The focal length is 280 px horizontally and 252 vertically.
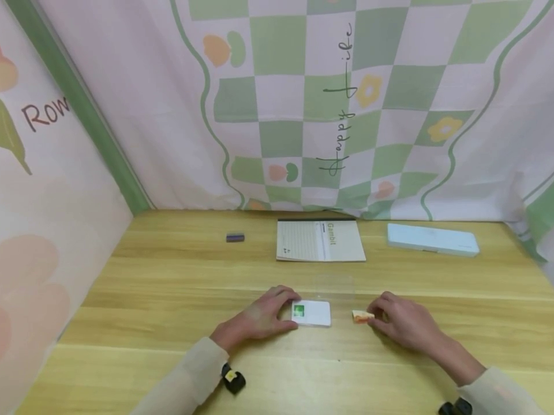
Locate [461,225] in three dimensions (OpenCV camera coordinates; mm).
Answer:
(473, 50, 713)

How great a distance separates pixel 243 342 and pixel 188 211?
442mm

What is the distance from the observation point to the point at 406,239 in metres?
0.677

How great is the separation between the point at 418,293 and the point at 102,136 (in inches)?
30.37

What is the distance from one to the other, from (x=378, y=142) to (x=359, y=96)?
0.427 ft

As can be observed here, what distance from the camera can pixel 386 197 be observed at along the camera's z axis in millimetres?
690

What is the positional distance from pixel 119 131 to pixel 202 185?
0.740 ft

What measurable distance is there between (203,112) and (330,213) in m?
0.439

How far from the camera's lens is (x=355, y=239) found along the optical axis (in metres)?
0.691

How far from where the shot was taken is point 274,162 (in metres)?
0.590

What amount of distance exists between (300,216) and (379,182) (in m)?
0.230

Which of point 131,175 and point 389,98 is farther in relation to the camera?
point 131,175

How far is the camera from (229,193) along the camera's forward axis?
2.386 feet

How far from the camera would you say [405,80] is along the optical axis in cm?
49.3

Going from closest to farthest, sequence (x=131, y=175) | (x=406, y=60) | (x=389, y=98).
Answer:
(x=406, y=60), (x=389, y=98), (x=131, y=175)

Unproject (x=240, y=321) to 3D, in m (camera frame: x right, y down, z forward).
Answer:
(-0.064, 0.224, 0.484)

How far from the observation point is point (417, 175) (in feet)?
2.155

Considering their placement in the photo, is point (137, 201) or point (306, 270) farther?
point (137, 201)

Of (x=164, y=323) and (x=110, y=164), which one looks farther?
(x=110, y=164)

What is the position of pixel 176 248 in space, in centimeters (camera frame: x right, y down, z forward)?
(-25.7, 11.6, 70.3)

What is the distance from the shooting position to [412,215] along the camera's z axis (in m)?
0.733

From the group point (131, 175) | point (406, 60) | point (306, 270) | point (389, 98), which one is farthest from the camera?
point (131, 175)

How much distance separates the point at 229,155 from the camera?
23.53 inches
